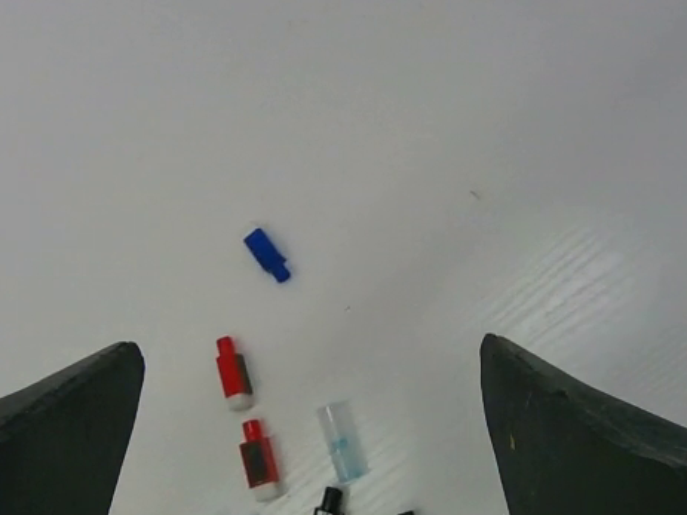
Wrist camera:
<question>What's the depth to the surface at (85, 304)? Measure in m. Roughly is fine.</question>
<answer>It's about 0.37 m away.</answer>
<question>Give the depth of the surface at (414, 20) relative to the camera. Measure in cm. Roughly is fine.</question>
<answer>Maybe 35 cm.</answer>
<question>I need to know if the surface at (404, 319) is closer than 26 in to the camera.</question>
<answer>yes</answer>
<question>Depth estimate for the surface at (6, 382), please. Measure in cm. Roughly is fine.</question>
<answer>Around 37 cm.</answer>
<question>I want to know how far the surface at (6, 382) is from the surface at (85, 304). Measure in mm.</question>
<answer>About 74 mm apart.</answer>
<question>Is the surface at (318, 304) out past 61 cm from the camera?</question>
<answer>no</answer>
